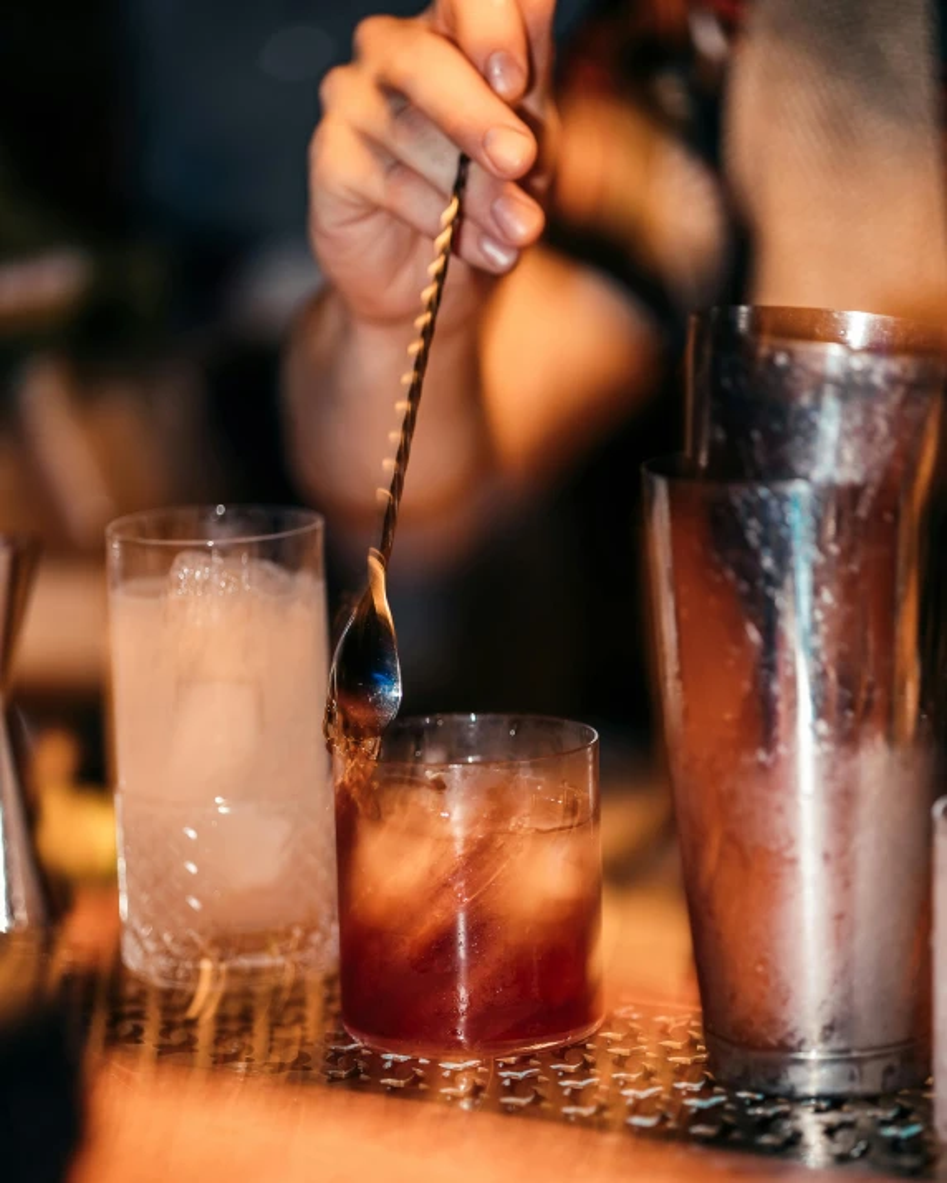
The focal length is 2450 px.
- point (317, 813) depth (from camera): 0.79 m.
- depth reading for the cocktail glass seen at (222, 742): 0.77 m.
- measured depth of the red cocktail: 0.68 m.
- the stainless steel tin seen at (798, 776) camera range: 0.64 m.
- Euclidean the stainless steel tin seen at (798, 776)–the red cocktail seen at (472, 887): 0.10 m.
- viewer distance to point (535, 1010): 0.69 m.
